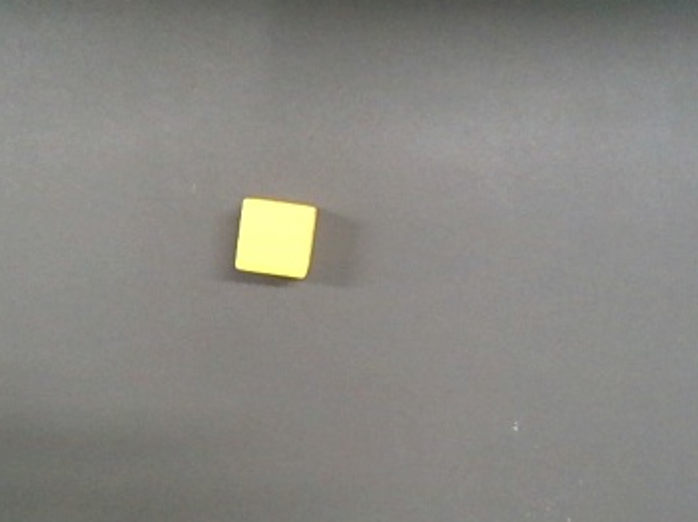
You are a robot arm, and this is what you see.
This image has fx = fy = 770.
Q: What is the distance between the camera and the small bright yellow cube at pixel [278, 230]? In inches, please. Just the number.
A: 21.2
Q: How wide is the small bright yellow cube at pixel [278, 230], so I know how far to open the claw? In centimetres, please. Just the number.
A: 5.0
